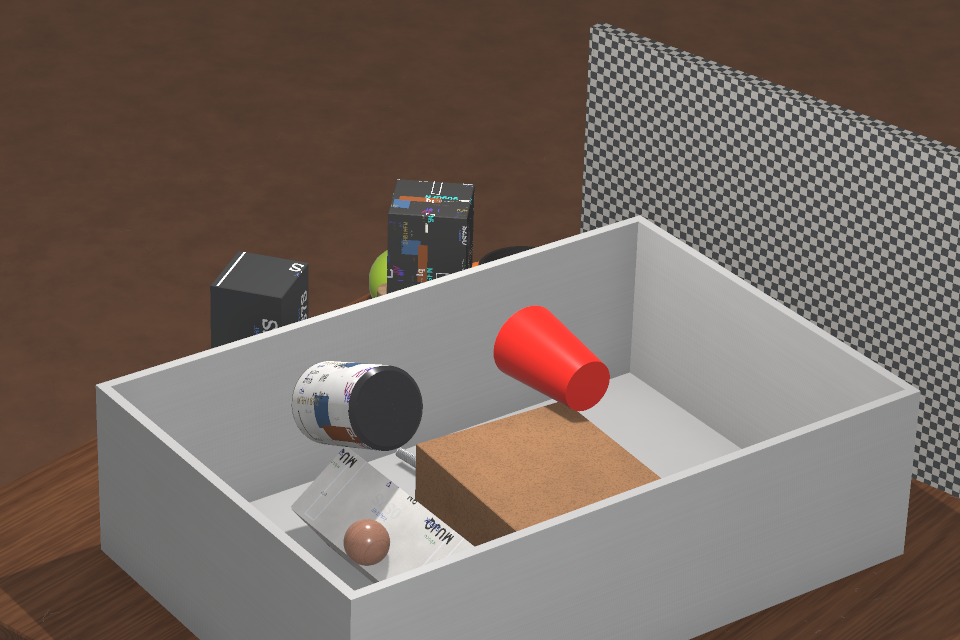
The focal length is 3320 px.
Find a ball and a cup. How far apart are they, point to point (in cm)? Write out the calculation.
Ball: pixel (366, 542), depth ≈ 281.0 cm
Cup: pixel (550, 359), depth ≈ 300.0 cm
Gap across the image ≈ 22.1 cm
Depth gap = 300.0 − 281.0 = 19.0 cm
Straight-line distance = √(gap across the image² + depth gap²) = √(22.1² + 19.0²) = 29.1 cm
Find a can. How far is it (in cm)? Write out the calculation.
Pixel: (357, 405)
Opposite edges: (354, 447), (360, 363)
Size in the image = √((360 − 354)² + (447 − 363)²) = 84 px
Actual size ≈ 7.2 cm
Distance from the camera = focal length × actual size ÷ size in the image = 3320 × 7.2 ÷ 84 = 284.6 cm
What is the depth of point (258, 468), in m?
3.03
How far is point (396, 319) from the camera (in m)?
3.05
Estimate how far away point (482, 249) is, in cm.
496.4
